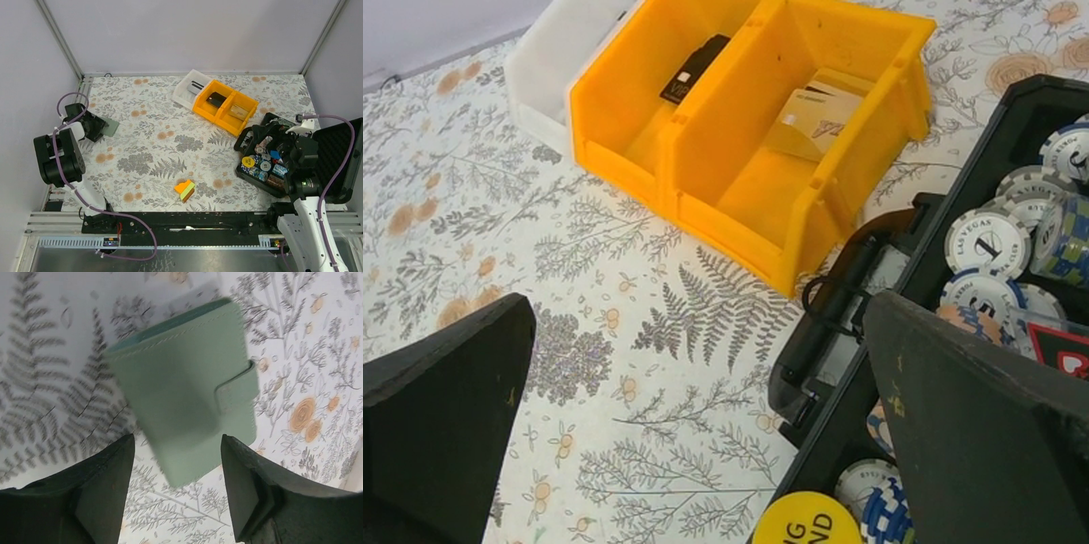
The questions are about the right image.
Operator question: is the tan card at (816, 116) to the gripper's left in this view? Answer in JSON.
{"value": false}
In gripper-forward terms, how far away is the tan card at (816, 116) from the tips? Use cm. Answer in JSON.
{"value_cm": 25.6}
